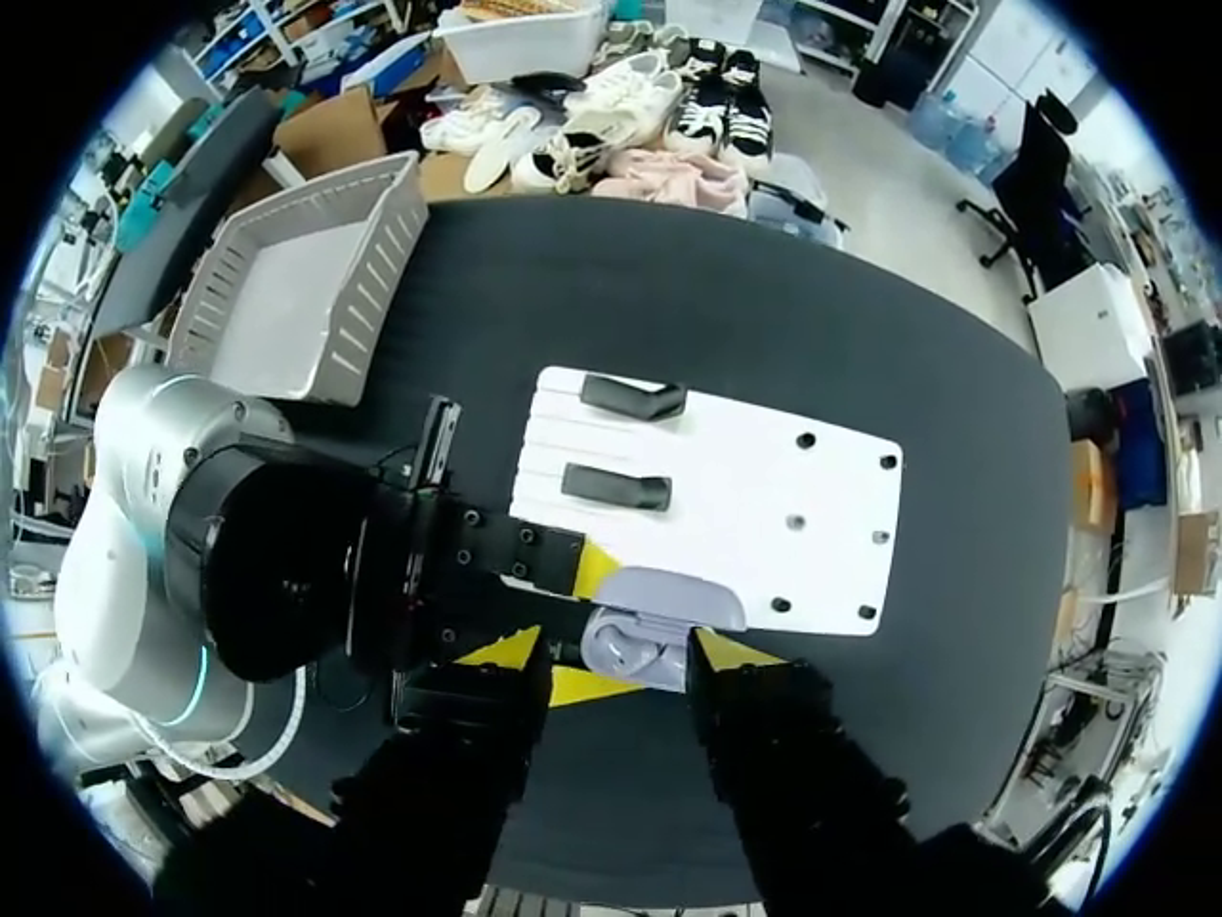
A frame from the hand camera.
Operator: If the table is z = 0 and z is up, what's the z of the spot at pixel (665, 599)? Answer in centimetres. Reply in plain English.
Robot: Its height is 16.5 centimeters.
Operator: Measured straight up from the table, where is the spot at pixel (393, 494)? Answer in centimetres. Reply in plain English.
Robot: Its height is 16.0 centimeters.
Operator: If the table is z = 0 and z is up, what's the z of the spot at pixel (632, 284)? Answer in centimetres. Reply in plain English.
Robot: It's 0.0 centimeters up.
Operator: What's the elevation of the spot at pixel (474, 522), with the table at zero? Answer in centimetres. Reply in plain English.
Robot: It's 15.3 centimeters up.
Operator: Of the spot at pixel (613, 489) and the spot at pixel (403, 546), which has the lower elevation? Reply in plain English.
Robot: The spot at pixel (613, 489) is lower.
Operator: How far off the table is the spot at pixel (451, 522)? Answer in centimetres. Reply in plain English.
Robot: Its height is 15.1 centimeters.
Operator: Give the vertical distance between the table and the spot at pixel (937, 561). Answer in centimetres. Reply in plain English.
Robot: Its height is 0.0 centimeters.
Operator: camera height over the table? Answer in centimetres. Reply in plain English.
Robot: The camera is at 28.4 centimeters.
